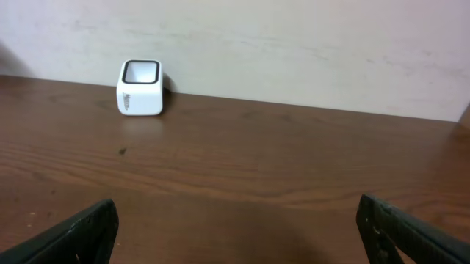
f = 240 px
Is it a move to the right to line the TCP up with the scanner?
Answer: no
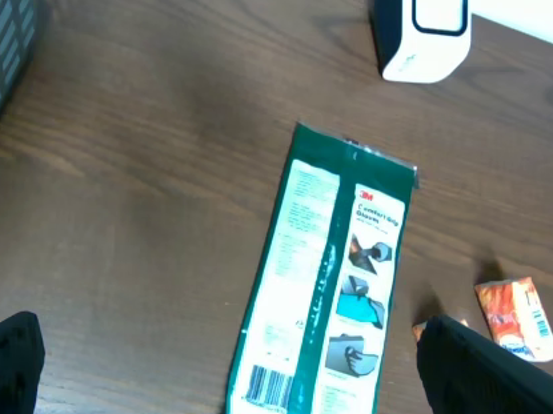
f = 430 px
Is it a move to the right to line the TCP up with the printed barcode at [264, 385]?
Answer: yes
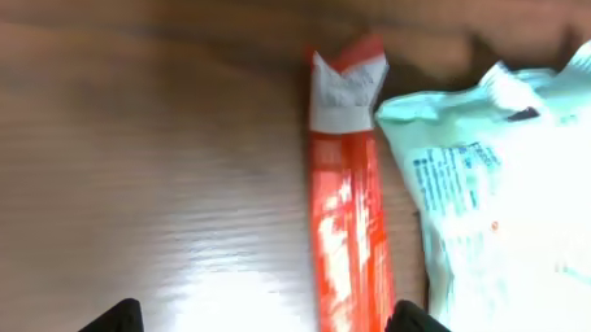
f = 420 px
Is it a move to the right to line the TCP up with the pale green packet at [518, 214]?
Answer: yes
